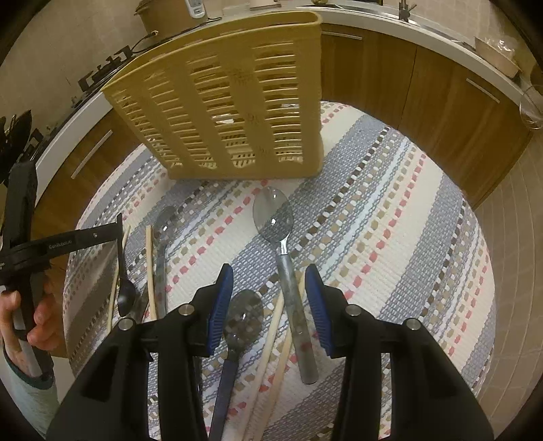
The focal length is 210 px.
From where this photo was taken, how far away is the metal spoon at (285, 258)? approximately 6.7 inches
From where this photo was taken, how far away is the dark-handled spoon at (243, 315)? approximately 6.2 inches
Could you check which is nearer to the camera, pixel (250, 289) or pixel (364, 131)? pixel (250, 289)
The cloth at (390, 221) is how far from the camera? approximately 6.7 inches
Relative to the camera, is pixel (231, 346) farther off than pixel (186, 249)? no
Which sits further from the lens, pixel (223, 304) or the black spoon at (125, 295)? the black spoon at (125, 295)
